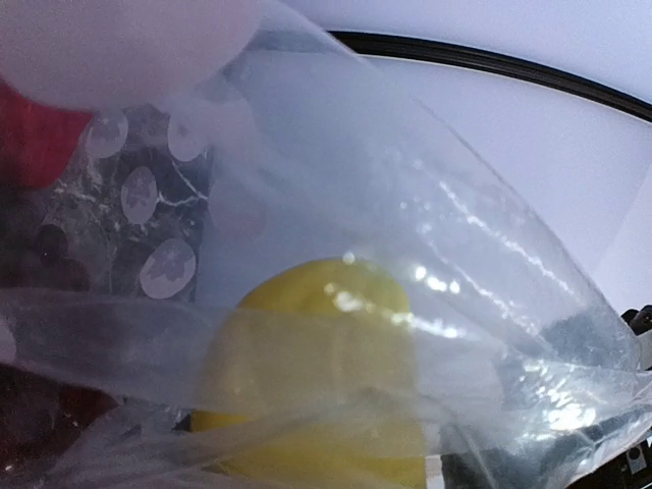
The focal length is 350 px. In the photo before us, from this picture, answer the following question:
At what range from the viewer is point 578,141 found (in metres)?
0.522

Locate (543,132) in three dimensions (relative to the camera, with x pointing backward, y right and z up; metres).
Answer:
(-0.530, 0.418, 0.208)

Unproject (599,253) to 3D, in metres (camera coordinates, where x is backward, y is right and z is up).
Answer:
(-0.493, 0.514, -0.013)

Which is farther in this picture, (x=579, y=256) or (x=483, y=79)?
(x=483, y=79)

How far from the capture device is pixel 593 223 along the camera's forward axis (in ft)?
1.642

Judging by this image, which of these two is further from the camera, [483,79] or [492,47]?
[483,79]

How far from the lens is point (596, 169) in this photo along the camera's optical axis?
51.1 cm

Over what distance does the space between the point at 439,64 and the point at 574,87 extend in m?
0.284

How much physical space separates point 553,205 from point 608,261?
15.9 cm

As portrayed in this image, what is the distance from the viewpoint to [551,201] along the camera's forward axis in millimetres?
518

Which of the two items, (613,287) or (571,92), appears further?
(571,92)

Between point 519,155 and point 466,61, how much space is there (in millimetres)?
192

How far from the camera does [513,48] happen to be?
49.1cm

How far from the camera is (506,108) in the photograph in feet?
1.770

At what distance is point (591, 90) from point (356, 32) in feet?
1.591

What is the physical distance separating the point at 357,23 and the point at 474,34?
0.667 ft

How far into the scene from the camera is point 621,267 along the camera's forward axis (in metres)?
0.482

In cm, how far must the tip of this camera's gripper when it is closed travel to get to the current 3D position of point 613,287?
67.2

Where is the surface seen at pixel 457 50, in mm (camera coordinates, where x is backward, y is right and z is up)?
(-523, 251, 348)

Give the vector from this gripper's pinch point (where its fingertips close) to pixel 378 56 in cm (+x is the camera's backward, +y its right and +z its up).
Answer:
(-46.6, 10.7, 39.3)

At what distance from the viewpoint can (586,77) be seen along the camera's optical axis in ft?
1.643

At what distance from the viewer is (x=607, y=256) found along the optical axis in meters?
0.490

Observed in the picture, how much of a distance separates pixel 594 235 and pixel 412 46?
1.556 feet
